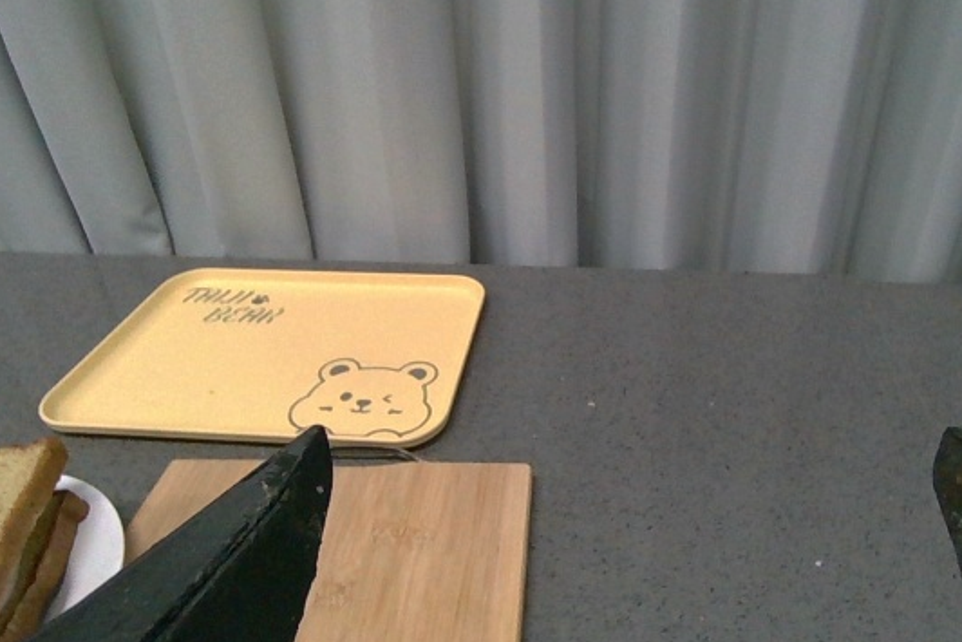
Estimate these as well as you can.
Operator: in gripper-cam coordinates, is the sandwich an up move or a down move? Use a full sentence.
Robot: Aiming the end effector at the sandwich requires, in the camera image, a move down.
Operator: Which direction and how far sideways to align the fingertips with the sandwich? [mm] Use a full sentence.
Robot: Measured left/right from the fingertips, the sandwich sits 280 mm left.
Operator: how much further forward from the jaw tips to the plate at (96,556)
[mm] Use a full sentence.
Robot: Moving straight along its axis, the tool tip reaches the level of the plate at (96,556) after 190 mm.
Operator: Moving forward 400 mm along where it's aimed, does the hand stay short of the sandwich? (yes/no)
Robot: No
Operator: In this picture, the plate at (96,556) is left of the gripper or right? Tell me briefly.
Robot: Measured against the claw, the plate at (96,556) lies left.
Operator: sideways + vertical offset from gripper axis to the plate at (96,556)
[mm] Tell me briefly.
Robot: You'd move 264 mm left and 259 mm down.
